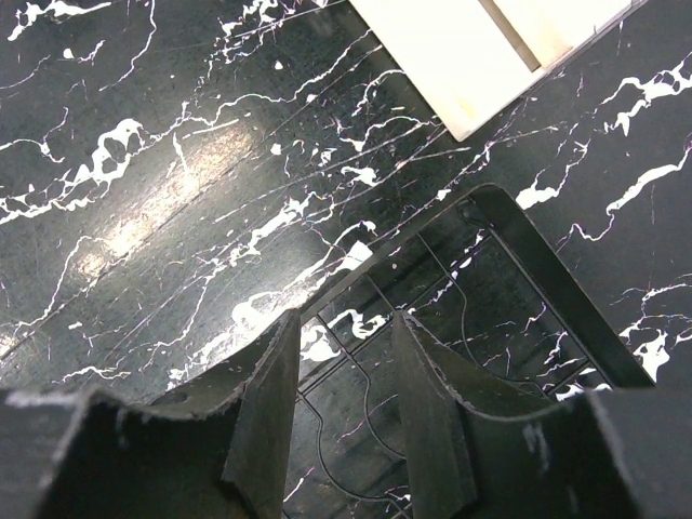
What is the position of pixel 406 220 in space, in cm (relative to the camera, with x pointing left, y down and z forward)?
(-3.3, -2.6, 25.4)

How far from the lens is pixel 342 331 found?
259 millimetres

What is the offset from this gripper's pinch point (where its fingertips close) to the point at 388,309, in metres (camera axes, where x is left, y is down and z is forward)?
(-0.025, 0.008, 0.109)

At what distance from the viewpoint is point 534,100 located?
0.815 feet

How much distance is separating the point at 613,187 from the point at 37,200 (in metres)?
0.35

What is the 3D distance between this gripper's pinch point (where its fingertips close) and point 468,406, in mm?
84

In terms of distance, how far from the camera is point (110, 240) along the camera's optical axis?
25.7 cm

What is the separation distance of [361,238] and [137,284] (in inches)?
5.53

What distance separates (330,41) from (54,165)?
18.3 cm

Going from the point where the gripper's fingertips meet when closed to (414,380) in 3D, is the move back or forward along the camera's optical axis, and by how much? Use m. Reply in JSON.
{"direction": "back", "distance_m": 0.049}

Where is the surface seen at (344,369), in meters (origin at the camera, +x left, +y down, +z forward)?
(0.004, 0.065, 0.261)

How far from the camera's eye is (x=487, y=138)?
0.25 metres

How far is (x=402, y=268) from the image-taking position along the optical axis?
0.26 m

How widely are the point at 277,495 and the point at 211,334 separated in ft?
0.57

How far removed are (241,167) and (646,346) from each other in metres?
0.27

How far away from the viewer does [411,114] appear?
9.83 inches

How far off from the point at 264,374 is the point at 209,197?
0.620 ft

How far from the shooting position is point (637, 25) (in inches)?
9.64

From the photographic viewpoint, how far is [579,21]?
18.0cm

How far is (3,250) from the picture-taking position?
258mm

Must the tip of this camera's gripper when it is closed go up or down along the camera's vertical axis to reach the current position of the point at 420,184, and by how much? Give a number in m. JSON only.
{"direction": "up", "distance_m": 0.067}

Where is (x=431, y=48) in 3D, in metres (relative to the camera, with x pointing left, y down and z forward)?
(-0.046, -0.123, 0.239)
